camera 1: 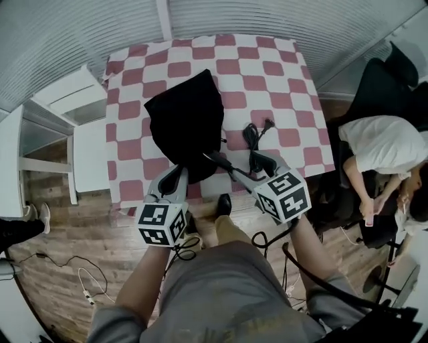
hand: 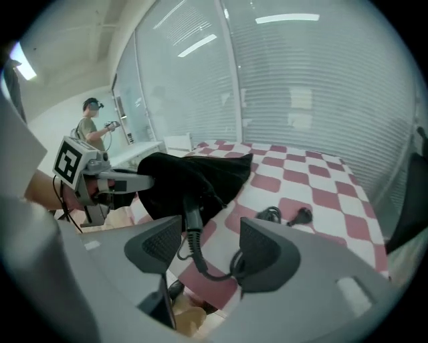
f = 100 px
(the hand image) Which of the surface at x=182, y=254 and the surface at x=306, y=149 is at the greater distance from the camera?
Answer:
The surface at x=306, y=149
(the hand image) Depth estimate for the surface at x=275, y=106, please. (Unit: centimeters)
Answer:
Around 38.0 centimeters
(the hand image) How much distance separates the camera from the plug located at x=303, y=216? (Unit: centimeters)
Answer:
Around 15.3 centimeters
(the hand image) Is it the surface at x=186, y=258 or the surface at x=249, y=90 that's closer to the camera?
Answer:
The surface at x=186, y=258
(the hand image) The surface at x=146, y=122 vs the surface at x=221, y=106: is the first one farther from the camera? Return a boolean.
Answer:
True
